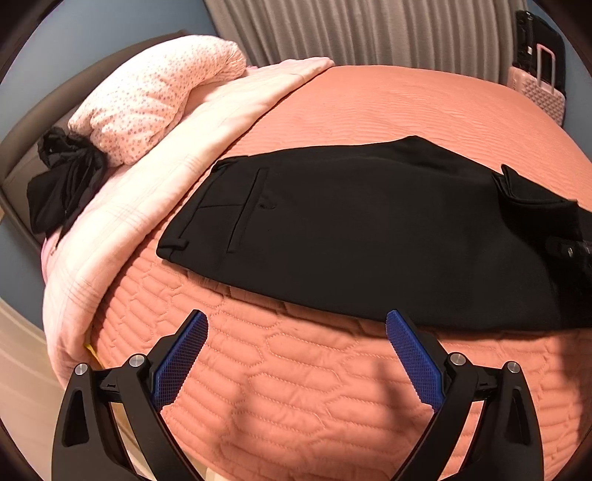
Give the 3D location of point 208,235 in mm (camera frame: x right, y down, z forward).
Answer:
(-100, -14, 243)

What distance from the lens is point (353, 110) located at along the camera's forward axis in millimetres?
413

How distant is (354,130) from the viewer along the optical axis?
0.35 meters

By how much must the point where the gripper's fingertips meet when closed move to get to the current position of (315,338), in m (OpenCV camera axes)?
(0.015, 0.036, 0.038)

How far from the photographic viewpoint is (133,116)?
1.311ft

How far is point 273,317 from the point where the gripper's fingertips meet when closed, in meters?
0.06

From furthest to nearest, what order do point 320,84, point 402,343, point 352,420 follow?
point 320,84 → point 352,420 → point 402,343

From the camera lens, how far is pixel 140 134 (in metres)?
0.43

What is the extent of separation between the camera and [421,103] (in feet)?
1.32

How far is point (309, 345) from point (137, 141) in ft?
2.00

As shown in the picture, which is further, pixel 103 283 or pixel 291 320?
pixel 103 283

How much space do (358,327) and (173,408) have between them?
0.596 ft

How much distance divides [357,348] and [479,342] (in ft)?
0.35

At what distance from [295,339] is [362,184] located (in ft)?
0.60

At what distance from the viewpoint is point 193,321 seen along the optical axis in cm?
9.8

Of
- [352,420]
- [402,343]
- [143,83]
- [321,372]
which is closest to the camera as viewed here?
[402,343]

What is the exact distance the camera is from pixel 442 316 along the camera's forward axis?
0.486 ft

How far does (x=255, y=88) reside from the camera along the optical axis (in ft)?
1.85

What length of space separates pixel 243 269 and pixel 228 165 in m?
0.20

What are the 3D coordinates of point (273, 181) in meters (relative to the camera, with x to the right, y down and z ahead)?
(-0.030, -0.083, 0.275)

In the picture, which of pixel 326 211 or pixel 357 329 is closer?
pixel 357 329

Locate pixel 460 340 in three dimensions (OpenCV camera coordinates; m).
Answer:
(0.130, 0.073, 0.136)

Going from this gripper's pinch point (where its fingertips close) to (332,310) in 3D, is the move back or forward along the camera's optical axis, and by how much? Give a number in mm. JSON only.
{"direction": "forward", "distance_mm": 39}

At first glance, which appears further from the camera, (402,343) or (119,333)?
(119,333)

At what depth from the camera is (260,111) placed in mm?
483

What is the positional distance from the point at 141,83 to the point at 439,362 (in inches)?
29.97

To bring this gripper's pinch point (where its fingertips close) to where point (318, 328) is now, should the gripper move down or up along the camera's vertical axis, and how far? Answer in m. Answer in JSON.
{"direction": "down", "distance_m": 0.029}
